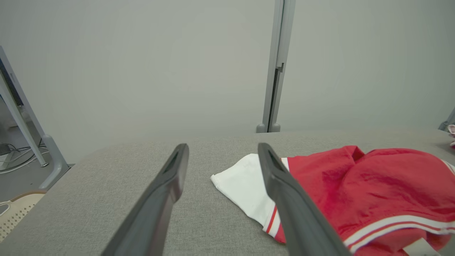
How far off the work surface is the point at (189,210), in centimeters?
about 0.0 centimeters

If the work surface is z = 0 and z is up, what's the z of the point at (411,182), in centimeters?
about 5.0 centimeters

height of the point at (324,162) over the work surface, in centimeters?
about 4.8 centimeters

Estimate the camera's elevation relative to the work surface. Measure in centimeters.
about 21.8 centimeters

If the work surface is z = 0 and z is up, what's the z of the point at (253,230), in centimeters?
about 0.0 centimeters

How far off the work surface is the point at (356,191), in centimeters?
about 3.8 centimeters

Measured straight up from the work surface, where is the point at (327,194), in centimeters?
about 2.8 centimeters

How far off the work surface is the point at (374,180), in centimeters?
about 4.6 centimeters

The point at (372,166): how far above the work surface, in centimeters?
about 6.0 centimeters

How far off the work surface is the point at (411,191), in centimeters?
about 4.1 centimeters

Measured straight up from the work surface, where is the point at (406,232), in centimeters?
about 2.1 centimeters

